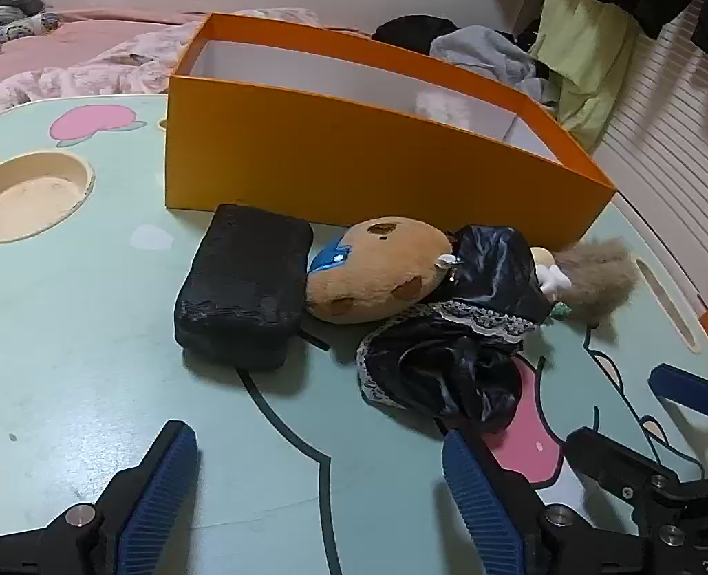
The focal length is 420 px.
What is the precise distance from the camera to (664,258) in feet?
2.44

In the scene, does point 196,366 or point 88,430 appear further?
point 196,366

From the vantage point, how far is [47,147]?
7.54 inches

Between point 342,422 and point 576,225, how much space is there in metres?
0.18

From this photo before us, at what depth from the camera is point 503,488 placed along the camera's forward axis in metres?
0.08

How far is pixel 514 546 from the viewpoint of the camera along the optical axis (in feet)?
0.22

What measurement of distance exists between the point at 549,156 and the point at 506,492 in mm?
257

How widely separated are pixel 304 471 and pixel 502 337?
8.1cm

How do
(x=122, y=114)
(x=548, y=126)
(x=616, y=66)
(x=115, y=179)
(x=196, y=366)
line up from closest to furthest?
(x=196, y=366) → (x=115, y=179) → (x=122, y=114) → (x=548, y=126) → (x=616, y=66)

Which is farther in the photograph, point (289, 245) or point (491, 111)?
point (491, 111)

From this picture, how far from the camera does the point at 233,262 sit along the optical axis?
0.13 meters

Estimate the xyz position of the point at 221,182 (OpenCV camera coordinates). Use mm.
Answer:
(-58, -47, 177)

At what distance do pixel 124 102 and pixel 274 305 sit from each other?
22.4cm

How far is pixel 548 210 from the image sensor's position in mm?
215

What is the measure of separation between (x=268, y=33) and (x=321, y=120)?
12.7 centimetres

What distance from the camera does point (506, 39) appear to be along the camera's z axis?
3.575ft

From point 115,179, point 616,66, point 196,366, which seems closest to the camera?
point 196,366

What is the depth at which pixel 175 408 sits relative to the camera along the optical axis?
0.12 m

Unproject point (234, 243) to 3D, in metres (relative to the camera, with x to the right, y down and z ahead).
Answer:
(-0.040, -0.015, 0.140)

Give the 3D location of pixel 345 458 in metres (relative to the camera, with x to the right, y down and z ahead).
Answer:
(-0.002, 0.055, 0.128)

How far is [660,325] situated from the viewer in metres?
0.27

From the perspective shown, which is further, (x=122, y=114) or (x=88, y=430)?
(x=122, y=114)

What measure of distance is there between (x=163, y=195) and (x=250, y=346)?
0.356ft
